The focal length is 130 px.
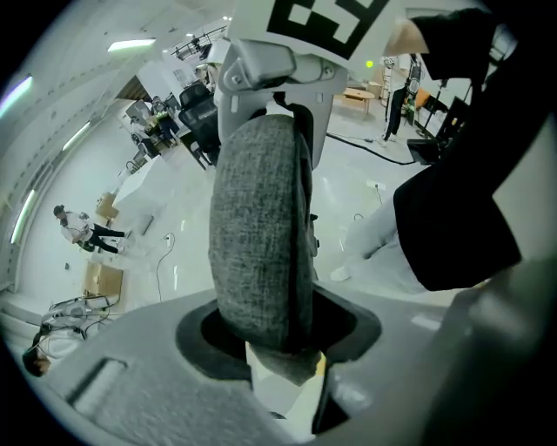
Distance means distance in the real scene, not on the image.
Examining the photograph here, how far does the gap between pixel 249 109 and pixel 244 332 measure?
0.533 ft

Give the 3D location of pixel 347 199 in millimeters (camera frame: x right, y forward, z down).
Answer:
(717, 1280, -221)

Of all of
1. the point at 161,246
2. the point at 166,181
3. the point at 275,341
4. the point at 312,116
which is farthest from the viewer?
the point at 166,181

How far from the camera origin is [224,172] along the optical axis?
0.224ft

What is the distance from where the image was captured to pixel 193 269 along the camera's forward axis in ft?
4.135

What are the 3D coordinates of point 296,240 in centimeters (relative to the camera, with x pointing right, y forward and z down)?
(0.9, 7.1, 1.1)

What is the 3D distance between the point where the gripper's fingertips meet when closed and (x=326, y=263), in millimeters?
1100

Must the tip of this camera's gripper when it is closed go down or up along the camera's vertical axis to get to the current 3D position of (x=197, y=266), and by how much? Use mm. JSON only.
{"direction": "down", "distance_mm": 457}

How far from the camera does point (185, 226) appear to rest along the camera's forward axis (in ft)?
5.049

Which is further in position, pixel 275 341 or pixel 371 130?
pixel 371 130

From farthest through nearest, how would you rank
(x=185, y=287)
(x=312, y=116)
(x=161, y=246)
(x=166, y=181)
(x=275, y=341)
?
(x=166, y=181) → (x=161, y=246) → (x=185, y=287) → (x=312, y=116) → (x=275, y=341)

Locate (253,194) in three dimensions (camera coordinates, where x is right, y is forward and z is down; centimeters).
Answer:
(-1.3, 6.5, -1.3)

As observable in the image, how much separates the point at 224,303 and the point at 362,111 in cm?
363.7

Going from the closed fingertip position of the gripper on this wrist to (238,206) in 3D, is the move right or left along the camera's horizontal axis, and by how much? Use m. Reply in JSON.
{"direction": "left", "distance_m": 0.029}

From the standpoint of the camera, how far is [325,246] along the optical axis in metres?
1.142

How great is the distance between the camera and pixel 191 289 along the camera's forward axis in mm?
1165

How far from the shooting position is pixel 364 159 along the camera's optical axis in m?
1.476

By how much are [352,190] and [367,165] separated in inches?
19.62

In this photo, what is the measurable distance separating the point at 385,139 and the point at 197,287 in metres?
3.224

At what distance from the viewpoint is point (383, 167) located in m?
1.370

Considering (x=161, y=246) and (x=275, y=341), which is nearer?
(x=275, y=341)

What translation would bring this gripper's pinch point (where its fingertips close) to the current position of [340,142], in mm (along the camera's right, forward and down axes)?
(910, 1584, -1232)

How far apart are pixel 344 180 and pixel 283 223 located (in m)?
1.586

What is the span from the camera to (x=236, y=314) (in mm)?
64

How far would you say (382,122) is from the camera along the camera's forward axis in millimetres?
1831

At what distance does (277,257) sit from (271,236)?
0.036ft

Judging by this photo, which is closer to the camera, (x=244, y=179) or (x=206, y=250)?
(x=244, y=179)
